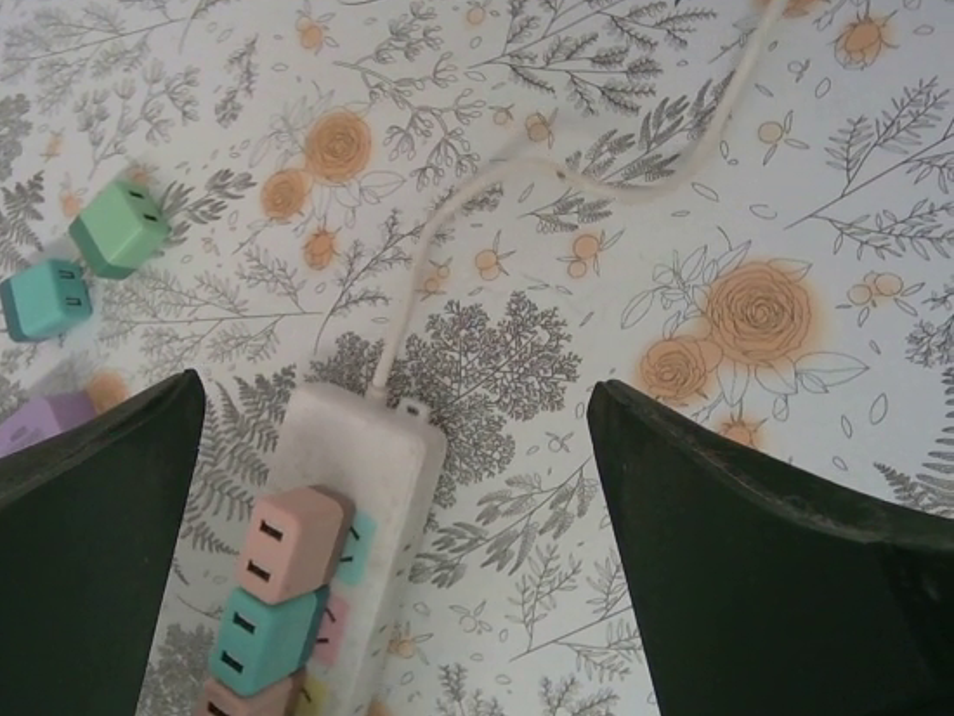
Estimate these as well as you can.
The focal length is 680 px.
The sideways direction that takes the gripper away from the white power strip is right.
direction to move the white power strip to reach the teal plug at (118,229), left or right: left
The vertical direction in the picture that takes the teal plug to the white power strip is down.
